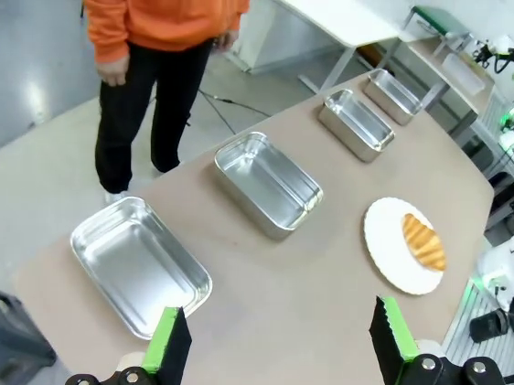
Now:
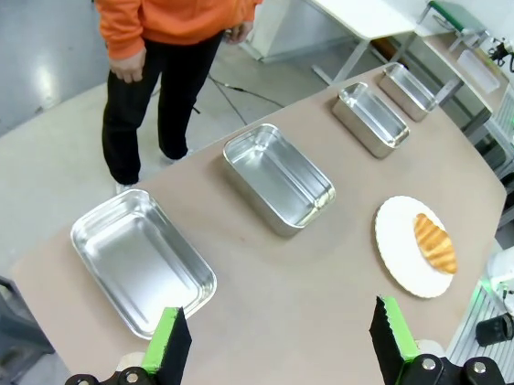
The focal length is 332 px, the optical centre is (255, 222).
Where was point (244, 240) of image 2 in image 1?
[237, 244]
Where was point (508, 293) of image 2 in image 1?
[500, 289]
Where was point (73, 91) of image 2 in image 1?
[63, 107]
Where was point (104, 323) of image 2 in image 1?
[104, 326]
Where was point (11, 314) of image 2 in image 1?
[10, 326]
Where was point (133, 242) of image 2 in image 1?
[129, 249]
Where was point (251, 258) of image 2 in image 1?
[245, 261]
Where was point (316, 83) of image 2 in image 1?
[303, 92]
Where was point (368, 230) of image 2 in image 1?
[357, 231]
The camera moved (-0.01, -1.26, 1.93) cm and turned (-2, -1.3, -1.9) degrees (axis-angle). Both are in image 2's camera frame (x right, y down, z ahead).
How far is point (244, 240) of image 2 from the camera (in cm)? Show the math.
Same point in image 1: (237, 244)
Lens distortion: small
Corrected for the turn = (237, 244) rotated by (2, 1.3, 1.9) degrees = (244, 232)
Parallax in y = 232 - 240 = -8 px, too small to triangulate
Estimated depth ~ 52.0 cm
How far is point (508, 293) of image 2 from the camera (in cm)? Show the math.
Same point in image 1: (500, 289)
Lens distortion: too large to triangulate
Estimated depth ~ 80.8 cm
